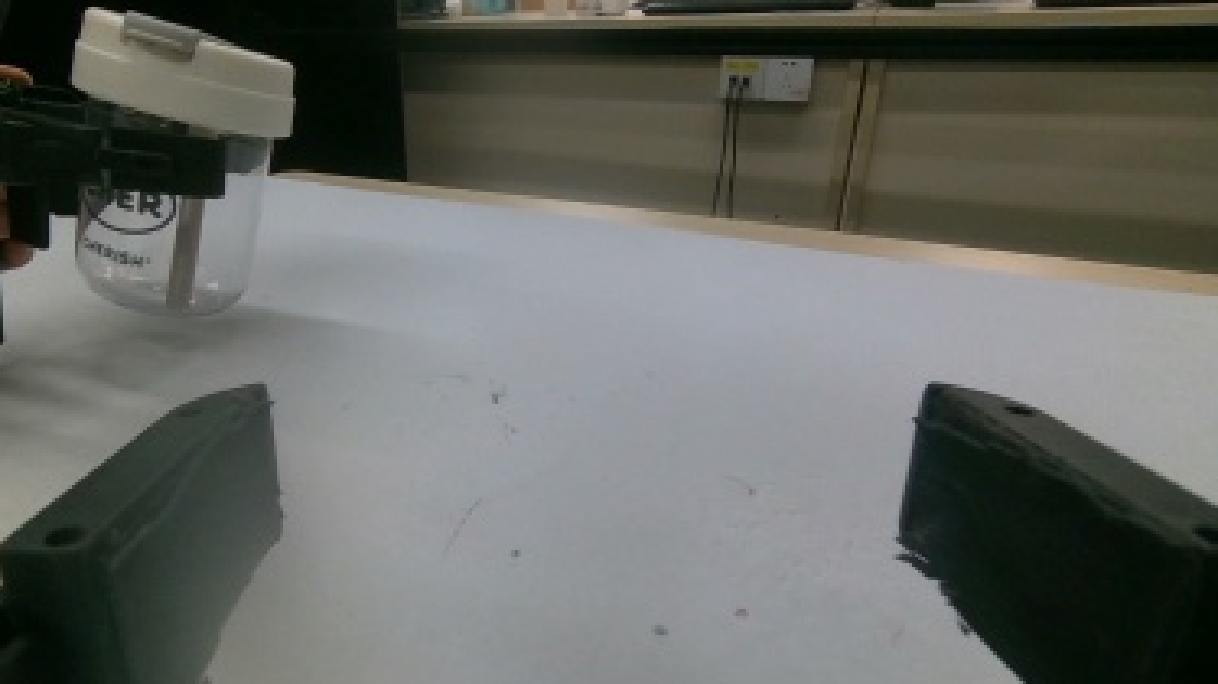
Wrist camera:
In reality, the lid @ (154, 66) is 3.5 centimeters wide.
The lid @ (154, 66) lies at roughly 26.7 centimeters from the camera.
